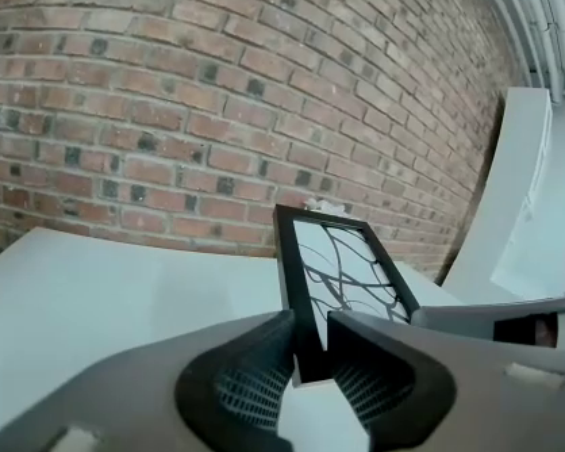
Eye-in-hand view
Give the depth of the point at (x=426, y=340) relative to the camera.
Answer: 2.4 in
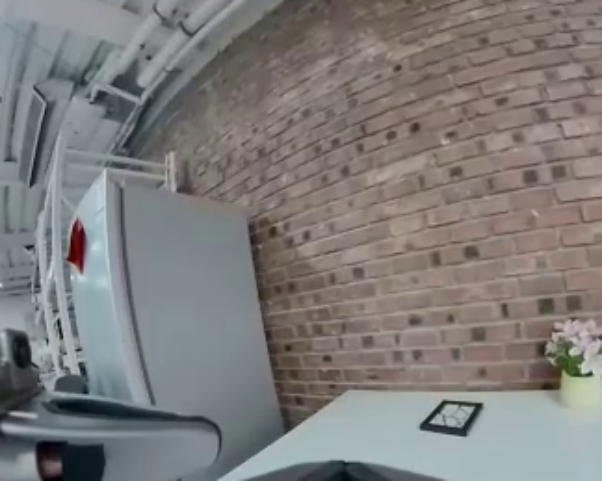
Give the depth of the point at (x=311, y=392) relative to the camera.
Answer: 38.2 in
